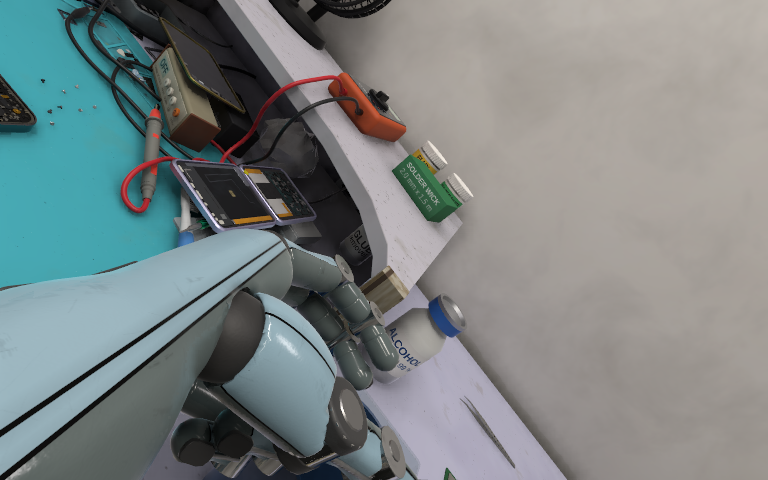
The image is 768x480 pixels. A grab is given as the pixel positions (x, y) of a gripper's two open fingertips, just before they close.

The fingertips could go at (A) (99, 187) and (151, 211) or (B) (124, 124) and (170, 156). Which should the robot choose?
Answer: B

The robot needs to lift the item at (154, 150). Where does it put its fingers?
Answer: [[116, 124], [177, 157]]

